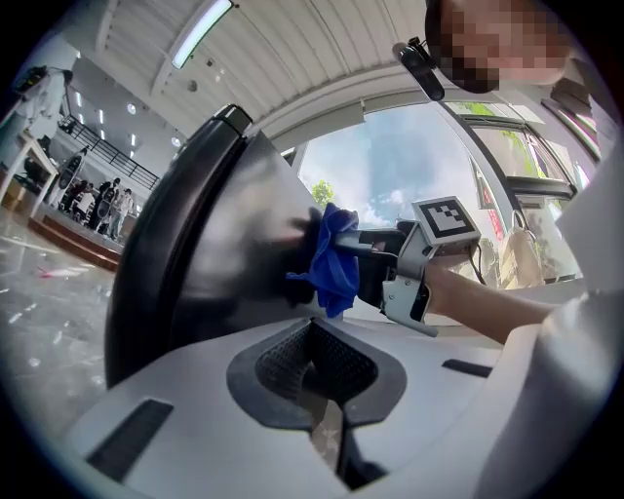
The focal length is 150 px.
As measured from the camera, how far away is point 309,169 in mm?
1635

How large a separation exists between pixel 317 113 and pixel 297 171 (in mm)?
1087

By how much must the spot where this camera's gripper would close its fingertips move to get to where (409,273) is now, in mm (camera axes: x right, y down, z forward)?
(100, -25, 35)

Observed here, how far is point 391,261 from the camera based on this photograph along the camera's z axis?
0.173 metres

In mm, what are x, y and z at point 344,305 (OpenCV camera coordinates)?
(49, 84, 204)

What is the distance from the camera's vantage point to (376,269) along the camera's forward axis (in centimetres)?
20.0

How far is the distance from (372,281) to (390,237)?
0.227 feet

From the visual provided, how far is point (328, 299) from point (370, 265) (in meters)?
0.080

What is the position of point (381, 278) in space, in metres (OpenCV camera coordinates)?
(0.100, 0.043, 0.196)

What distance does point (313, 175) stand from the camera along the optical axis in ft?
5.214

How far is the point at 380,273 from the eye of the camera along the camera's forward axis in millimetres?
197

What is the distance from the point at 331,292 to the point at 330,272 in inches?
1.19

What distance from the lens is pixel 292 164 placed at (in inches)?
59.02

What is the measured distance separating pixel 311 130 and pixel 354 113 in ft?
1.847

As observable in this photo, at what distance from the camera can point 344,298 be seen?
0.674ft

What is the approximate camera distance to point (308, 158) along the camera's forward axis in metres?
1.682

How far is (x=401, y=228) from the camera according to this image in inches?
6.60

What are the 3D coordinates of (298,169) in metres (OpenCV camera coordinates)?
(-0.144, -0.909, 1.568)

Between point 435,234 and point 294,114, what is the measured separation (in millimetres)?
2555
